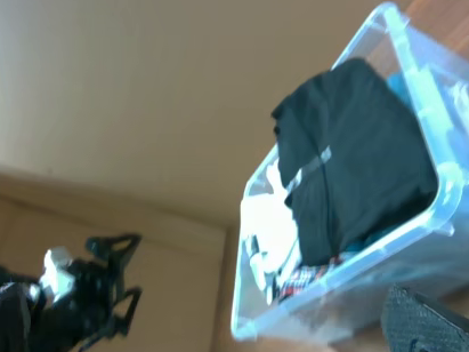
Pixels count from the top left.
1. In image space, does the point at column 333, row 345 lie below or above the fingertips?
Below.
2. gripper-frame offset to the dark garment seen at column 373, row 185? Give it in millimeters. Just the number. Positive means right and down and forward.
(134, 74, 209)
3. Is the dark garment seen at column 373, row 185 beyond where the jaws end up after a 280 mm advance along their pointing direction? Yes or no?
No.
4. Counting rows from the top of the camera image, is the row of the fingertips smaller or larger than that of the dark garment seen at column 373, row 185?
Larger.
